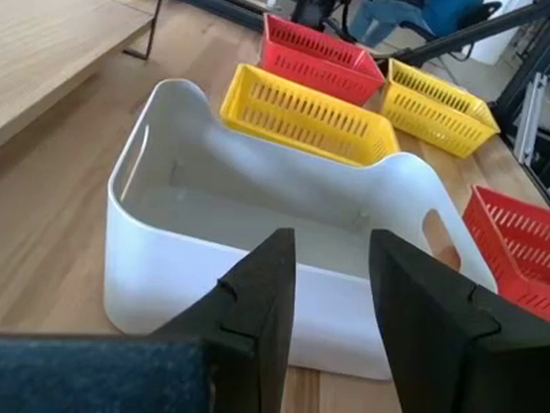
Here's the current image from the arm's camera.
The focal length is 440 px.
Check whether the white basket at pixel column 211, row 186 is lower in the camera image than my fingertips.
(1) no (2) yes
(1)
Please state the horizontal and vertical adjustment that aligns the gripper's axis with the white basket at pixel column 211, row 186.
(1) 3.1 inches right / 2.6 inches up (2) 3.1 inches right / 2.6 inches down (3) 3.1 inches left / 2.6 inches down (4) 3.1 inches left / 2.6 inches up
(3)
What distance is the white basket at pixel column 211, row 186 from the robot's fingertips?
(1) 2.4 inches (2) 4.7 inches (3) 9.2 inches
(3)
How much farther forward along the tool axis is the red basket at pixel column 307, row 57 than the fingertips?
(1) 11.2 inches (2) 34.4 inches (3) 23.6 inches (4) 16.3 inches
(4)
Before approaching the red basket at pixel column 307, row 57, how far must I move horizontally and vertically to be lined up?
0.2 inches left / 0.5 inches up.
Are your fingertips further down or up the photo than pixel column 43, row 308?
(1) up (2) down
(1)
